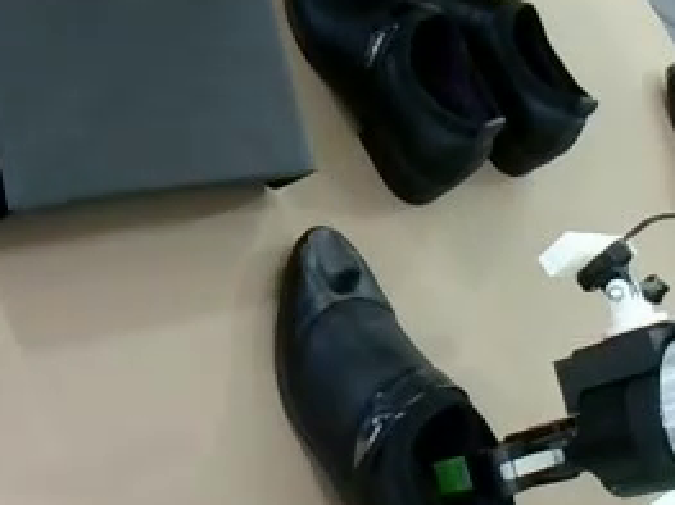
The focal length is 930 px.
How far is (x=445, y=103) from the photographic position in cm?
71.9

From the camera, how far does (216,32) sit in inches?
23.68

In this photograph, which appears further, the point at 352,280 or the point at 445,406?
the point at 352,280

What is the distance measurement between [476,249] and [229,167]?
25.7 centimetres

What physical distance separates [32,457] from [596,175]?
614 mm

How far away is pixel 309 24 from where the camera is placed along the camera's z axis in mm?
757

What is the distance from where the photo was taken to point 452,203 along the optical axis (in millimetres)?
769

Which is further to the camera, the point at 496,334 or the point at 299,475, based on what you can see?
the point at 496,334

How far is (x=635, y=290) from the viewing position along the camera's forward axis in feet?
1.633

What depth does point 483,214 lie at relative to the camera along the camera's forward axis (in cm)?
78.3

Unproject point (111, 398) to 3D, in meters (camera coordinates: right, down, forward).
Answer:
(-0.137, 0.087, 0.547)

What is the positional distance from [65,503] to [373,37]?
16.48 inches

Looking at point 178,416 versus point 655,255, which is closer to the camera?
point 178,416

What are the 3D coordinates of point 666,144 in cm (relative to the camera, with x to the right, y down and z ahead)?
(36.4, -12.5, 99.1)

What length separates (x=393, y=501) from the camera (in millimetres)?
533

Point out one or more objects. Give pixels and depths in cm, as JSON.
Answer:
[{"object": "stand", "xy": [111, 11], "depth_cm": 56.0}]

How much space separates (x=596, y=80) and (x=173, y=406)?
24.71 inches

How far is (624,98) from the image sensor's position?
0.986 metres
